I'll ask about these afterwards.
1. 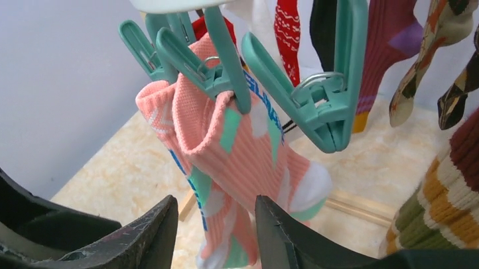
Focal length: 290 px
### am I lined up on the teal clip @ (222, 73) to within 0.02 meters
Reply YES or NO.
NO

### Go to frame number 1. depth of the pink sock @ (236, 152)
around 0.164 meters

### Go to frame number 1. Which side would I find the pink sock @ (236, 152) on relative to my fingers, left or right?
right

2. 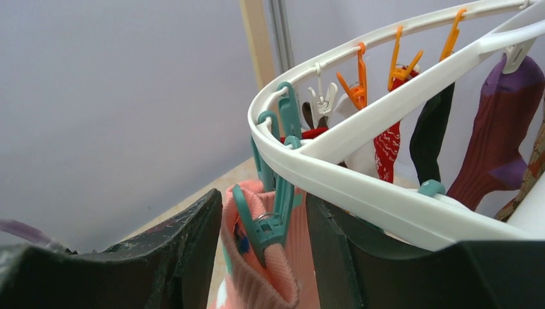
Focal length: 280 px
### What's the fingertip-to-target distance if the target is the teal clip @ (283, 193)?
around 0.011 meters

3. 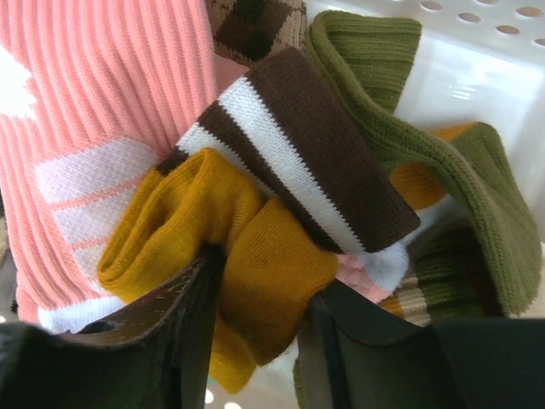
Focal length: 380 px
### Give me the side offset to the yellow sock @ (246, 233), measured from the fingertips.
0.002 meters to the left

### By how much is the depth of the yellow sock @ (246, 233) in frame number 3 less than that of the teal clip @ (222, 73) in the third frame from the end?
0.040 meters

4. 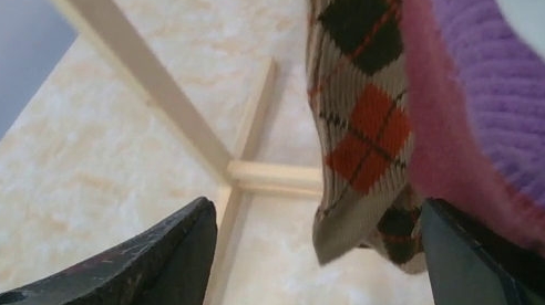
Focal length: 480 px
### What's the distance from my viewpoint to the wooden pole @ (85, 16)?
around 0.250 meters

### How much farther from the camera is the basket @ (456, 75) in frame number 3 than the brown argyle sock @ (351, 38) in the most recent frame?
0.027 meters

